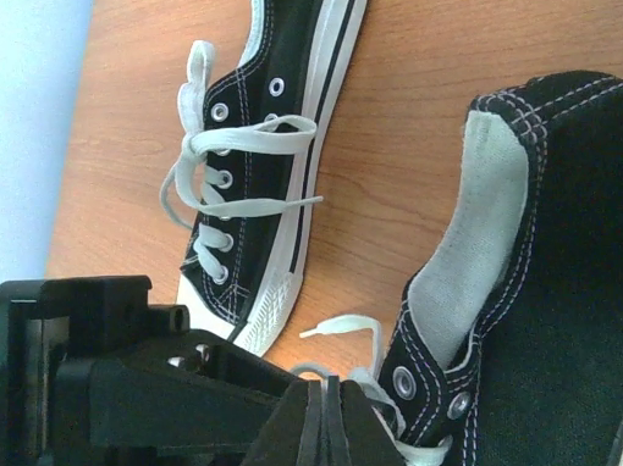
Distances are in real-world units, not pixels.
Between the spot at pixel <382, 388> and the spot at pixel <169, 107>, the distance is 35 centimetres.
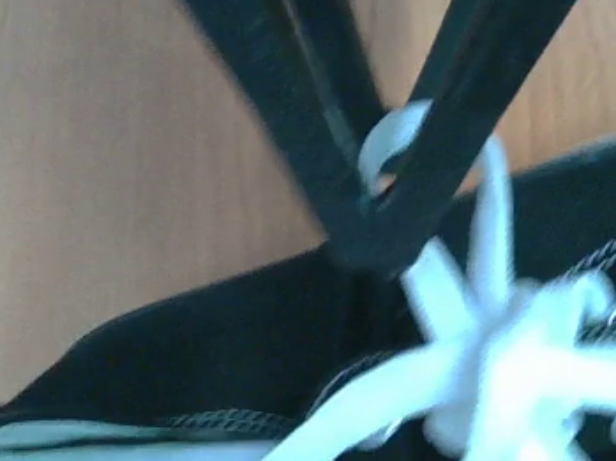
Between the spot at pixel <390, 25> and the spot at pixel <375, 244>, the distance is 12 centimetres.
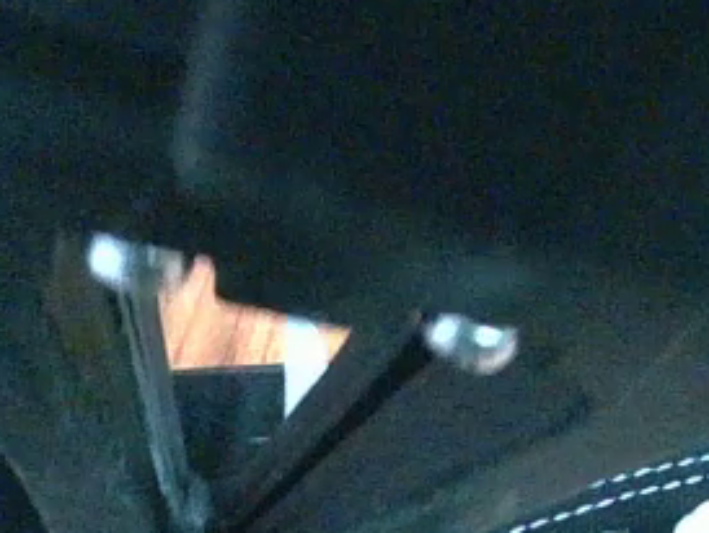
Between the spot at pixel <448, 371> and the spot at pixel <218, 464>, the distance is 7 centimetres.
